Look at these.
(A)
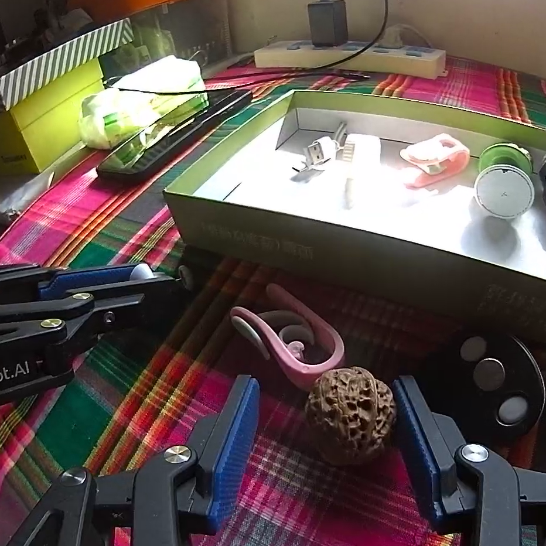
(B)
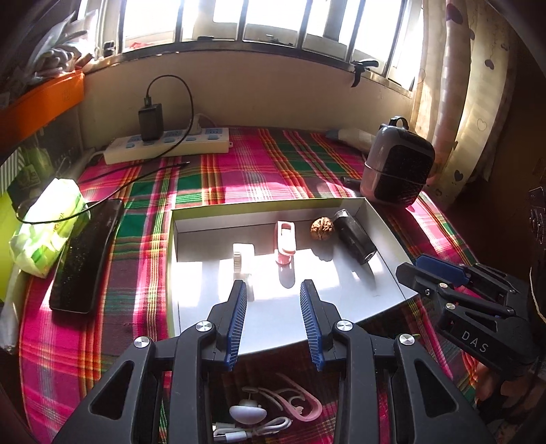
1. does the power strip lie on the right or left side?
left
